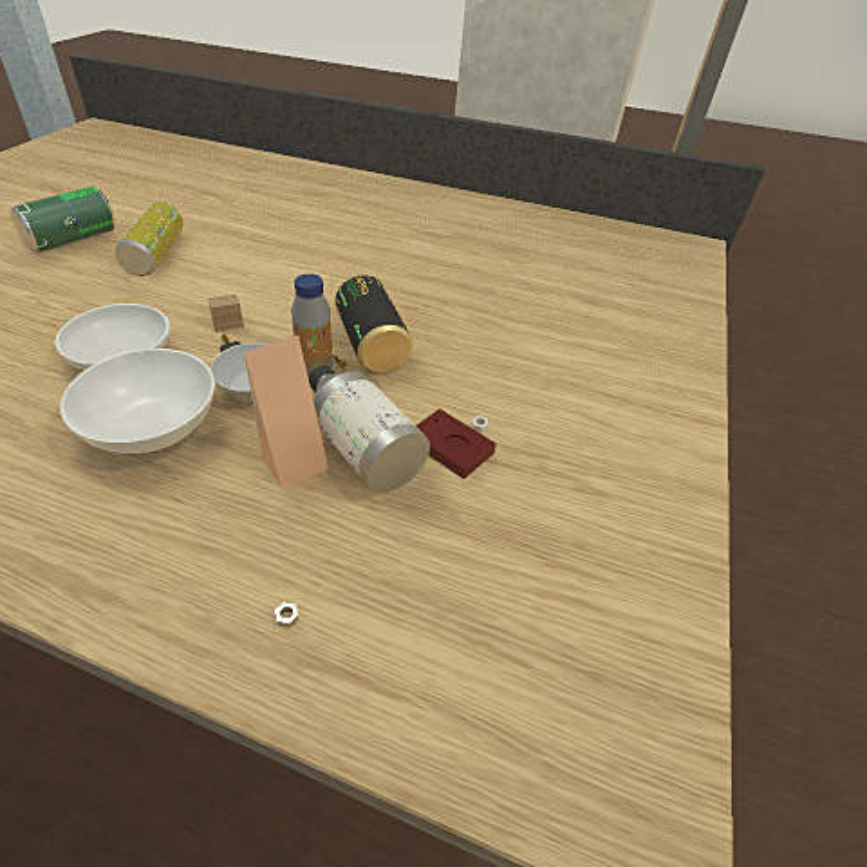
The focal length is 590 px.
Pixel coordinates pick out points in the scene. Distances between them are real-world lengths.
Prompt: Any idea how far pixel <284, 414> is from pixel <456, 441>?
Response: 6.9 inches

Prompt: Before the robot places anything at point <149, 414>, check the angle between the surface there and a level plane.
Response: 0 degrees

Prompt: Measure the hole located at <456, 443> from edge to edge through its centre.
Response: 1.0 inches

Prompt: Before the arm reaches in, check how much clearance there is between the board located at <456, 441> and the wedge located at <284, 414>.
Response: 3.5 inches

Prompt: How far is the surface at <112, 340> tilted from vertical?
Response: 88 degrees

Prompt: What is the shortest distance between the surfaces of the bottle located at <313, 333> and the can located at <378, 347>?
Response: 0.9 inches

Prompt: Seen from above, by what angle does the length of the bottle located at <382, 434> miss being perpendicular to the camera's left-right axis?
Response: 41 degrees

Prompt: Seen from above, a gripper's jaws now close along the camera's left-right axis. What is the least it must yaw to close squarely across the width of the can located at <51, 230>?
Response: 38 degrees

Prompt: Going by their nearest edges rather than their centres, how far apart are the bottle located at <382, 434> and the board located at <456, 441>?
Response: 0.6 inches

